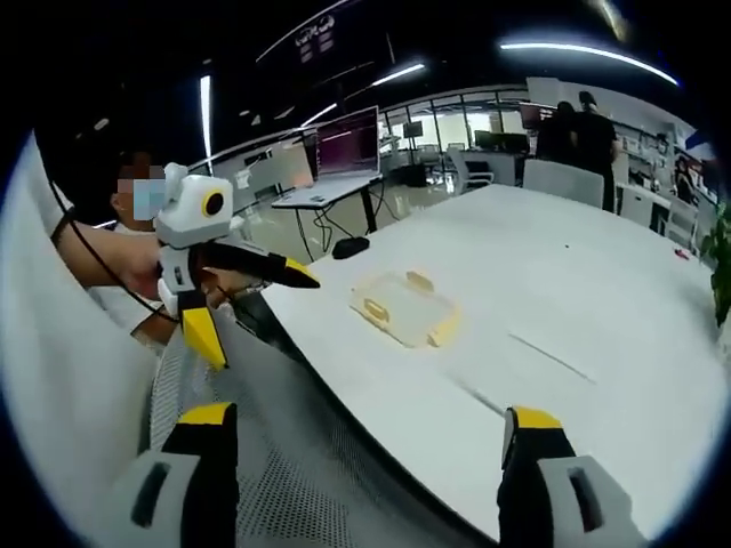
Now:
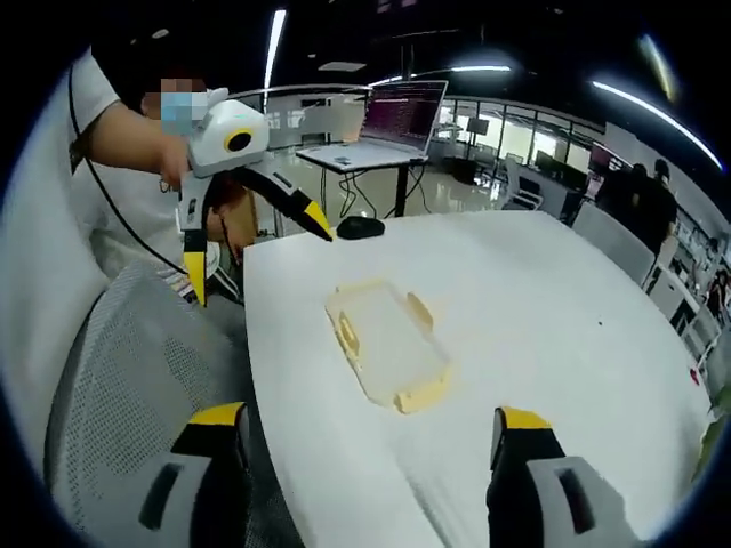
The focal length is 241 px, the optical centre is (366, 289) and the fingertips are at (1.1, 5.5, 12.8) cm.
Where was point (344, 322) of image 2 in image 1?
[370, 304]
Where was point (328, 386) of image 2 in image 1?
[374, 350]
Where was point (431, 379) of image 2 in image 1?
[445, 317]
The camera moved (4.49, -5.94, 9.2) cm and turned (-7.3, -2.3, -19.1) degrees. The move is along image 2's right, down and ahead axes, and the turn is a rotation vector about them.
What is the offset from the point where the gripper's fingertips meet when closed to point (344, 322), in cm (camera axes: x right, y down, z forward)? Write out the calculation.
Match in image 1: (370, 304)
Lens distortion: small
Corrected for the turn = (370, 304) rotated by (7.3, 2.3, 19.1) degrees = (379, 276)
Shift in y = 276 − 322 = -46 px
Pixels from centre = 276 − 289 = -13 px
Depth = (focal length × move down − pixels from centre × move ahead) / shift = (241 × (-5.94) − (-13) × 9.2) / (-46) = (-1431.54 − (-119.6)) / (-46) = -1311.94 / (-46) = 28.5 cm
Right of the camera = (x − centre x) × depth / focal length = (344 − 366) × 28.5 / 241 = -2.6 cm
Down from the camera = (y − centre y) × depth / focal length = (322 − 289) × 28.5 / 241 = 3.9 cm
Offset = (right, down, depth) − fingertips = (-2.6, 3.9, 28.5) − (1.1, 5.5, 12.8) = (-3.7, -1.6, 15.7) cm
Is that point where the fingertips would close? no
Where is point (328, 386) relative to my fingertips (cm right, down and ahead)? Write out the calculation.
Match in image 1: (374, 350)
Lens distortion: too large to triangulate
Depth by eye ≈ 24.1 cm
Right of the camera ≈ -4.1 cm
Down from the camera ≈ 10.4 cm
Offset = (right, down, depth) − fingertips = (-4.1, 10.4, 24.1) − (1.1, 5.5, 12.8) = (-5.2, 4.9, 11.3) cm
Is that point where the fingertips would close? no
